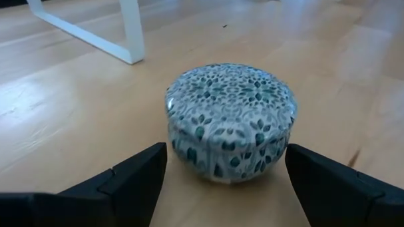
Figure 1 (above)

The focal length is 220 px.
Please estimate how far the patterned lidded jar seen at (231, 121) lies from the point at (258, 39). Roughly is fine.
About 201 mm, straight-line.

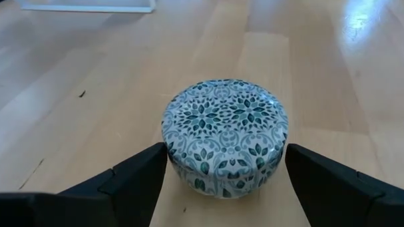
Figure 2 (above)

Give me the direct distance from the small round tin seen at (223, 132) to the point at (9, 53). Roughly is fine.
My estimate is 301 mm.

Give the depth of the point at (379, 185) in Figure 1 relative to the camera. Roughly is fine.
About 63 mm from the camera.

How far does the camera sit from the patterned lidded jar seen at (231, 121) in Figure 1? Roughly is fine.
Depth: 85 mm.

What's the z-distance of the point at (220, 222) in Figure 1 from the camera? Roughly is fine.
The depth is 98 mm.

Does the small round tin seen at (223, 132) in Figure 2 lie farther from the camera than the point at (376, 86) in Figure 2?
No

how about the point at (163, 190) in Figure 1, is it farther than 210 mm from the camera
No

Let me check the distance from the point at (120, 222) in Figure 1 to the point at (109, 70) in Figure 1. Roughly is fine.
Roughly 163 mm in a straight line.

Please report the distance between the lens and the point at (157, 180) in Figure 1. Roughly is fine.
That's 92 mm.

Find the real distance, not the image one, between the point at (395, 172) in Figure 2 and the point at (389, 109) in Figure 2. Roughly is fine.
My estimate is 53 mm.

